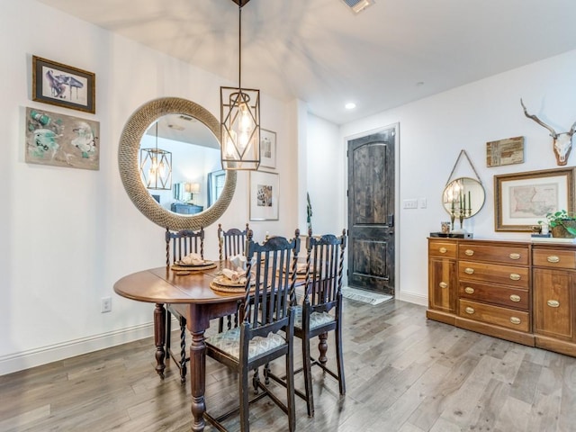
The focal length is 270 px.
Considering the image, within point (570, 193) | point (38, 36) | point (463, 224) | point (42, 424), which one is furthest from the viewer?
point (463, 224)

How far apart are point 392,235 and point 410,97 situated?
190cm

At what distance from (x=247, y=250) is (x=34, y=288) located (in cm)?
196

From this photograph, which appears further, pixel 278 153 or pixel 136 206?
pixel 278 153

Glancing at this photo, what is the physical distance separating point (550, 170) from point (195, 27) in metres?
3.63

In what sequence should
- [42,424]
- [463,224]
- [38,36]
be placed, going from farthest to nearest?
[463,224] > [38,36] > [42,424]

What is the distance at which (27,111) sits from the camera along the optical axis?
205cm

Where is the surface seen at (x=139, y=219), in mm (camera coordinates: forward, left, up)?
(2590, 1407, -30)

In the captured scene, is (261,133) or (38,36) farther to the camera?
(261,133)

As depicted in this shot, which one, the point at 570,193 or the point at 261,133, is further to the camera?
the point at 261,133

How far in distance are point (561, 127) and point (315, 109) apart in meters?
2.78

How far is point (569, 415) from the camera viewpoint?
1556 millimetres

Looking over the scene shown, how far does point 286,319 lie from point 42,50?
274cm

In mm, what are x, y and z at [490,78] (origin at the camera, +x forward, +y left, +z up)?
(3113, -2308, 1568)

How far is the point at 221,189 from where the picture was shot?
3176 mm

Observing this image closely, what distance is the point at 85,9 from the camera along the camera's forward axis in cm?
218

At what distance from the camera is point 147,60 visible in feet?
8.69

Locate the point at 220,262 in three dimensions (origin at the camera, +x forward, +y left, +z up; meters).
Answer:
(2.39, 0.59, -0.41)

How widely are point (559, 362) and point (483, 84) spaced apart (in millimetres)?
2872

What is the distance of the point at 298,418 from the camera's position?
1538 millimetres

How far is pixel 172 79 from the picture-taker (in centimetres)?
281

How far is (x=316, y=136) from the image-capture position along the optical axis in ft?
14.3

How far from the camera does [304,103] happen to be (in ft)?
12.8
